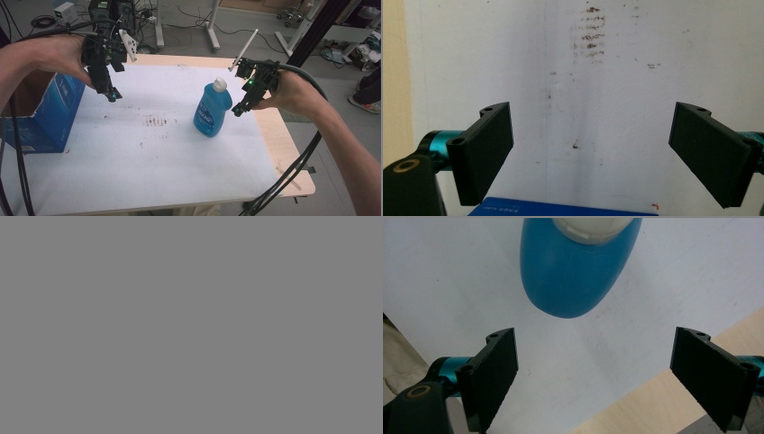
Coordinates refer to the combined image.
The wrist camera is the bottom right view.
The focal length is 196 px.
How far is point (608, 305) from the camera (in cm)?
25.7
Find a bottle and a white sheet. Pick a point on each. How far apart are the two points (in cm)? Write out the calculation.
Bottle: pixel (578, 267), depth ~ 8.2 cm
White sheet: pixel (450, 276), depth ~ 23.8 cm
Offset across the image ~ 15.7 cm
Depth offset = 23.8 - 8.2 = 15.6 cm
Distance = sqrt(offset across the image**2 + depth offset**2) = sqrt(15.7**2 + 15.6**2) = 22.1 cm
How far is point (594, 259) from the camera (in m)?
0.081
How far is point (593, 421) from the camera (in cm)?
29.6
